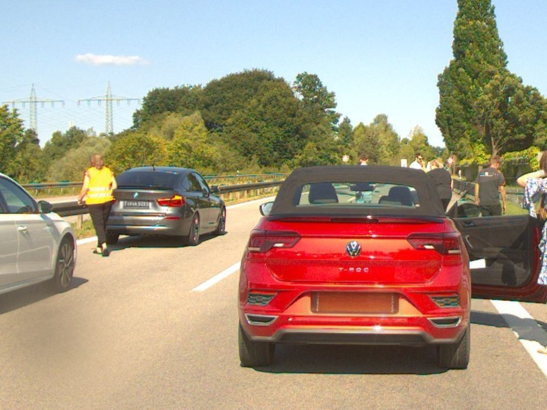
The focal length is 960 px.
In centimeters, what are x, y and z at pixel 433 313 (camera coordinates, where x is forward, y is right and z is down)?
(676, 113, 74)

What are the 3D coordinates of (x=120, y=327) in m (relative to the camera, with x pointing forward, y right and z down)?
(9.42, -1.44, 1.11)

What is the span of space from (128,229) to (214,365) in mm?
10003

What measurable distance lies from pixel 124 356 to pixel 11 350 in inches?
41.8

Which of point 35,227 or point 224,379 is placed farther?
point 35,227

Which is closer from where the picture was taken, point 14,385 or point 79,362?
point 14,385

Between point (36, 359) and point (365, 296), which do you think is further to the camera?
point (36, 359)

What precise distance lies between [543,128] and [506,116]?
319cm

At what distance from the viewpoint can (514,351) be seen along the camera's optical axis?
8097 mm

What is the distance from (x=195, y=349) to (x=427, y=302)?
242 centimetres

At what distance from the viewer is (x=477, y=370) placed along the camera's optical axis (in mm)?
7050

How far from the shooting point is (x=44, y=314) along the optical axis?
1034 cm

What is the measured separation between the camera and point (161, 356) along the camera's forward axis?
8015 millimetres

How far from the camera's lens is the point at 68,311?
34.9ft

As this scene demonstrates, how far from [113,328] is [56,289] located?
9.19 feet

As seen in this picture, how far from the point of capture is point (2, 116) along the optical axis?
73.7m

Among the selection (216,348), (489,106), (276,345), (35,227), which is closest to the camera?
(276,345)

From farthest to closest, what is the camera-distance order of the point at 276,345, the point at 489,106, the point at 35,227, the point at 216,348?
1. the point at 489,106
2. the point at 35,227
3. the point at 216,348
4. the point at 276,345

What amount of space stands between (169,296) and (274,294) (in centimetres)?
505

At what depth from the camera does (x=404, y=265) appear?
683cm

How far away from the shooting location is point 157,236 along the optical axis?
61.9 ft

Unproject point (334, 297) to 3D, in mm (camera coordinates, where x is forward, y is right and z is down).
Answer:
(7014, 446, 640)

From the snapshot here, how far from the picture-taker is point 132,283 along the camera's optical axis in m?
13.0
